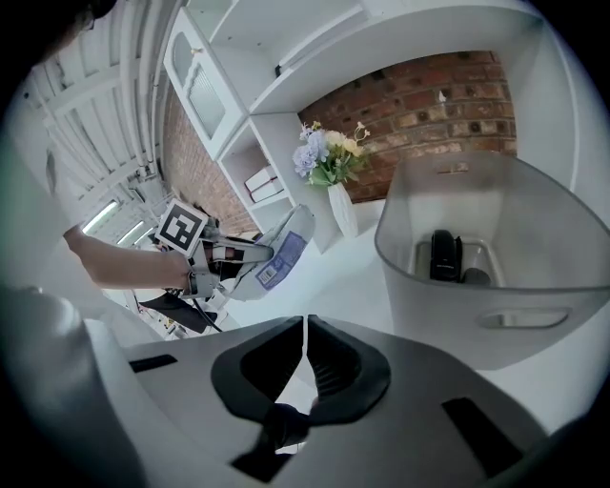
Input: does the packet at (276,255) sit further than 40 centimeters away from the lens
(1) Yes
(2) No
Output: 2
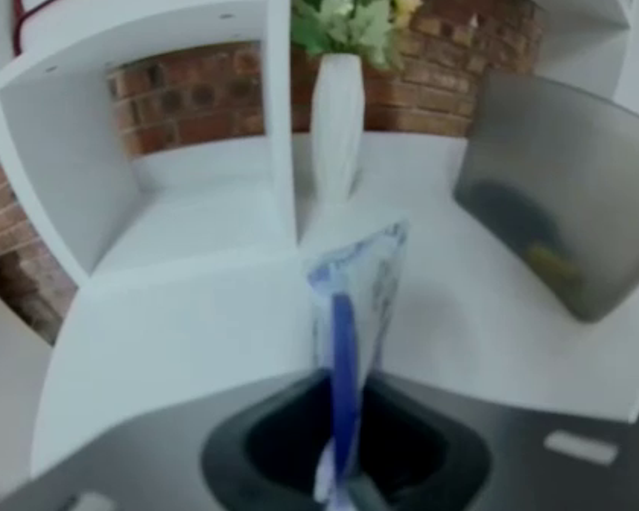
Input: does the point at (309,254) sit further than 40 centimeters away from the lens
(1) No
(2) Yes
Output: 1
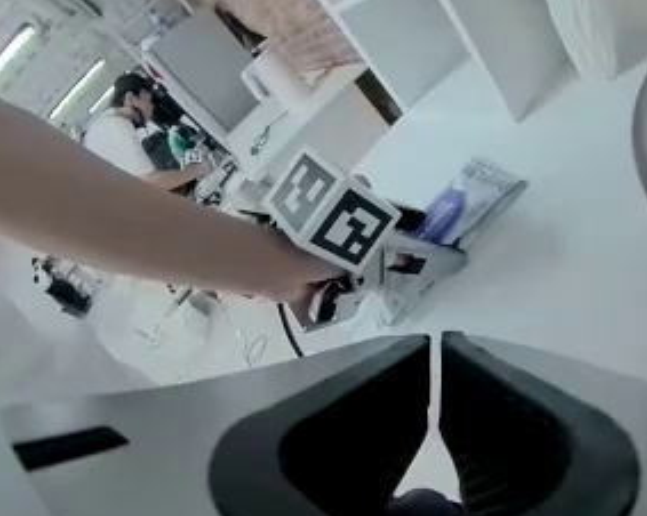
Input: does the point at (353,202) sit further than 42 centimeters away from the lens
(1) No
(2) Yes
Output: 1
